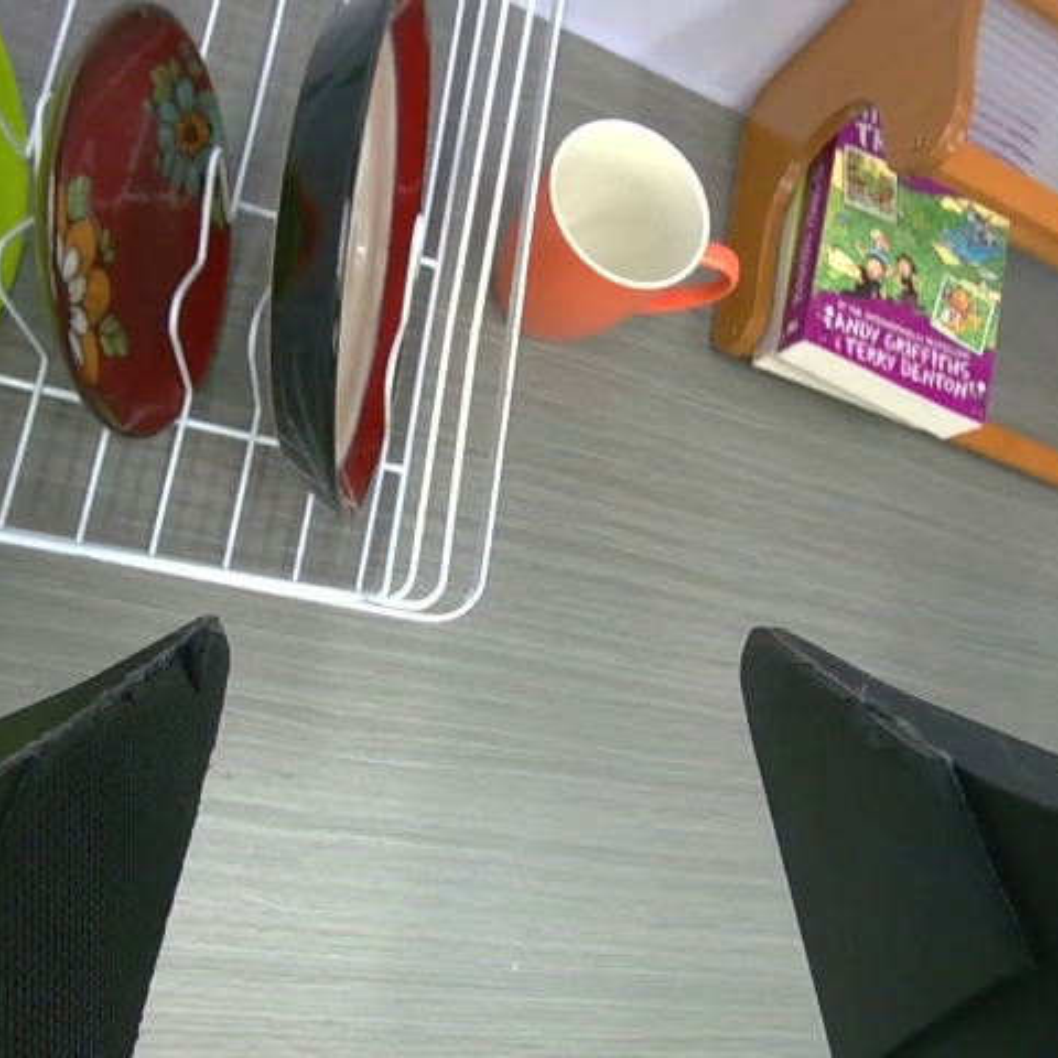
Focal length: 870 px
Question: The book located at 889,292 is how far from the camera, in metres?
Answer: 0.479 metres.

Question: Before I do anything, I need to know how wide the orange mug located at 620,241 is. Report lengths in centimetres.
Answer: 8.5 centimetres.

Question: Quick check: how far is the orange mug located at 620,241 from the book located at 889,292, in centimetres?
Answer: 15.6 centimetres.

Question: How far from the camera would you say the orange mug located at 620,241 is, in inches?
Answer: 17.9 inches.

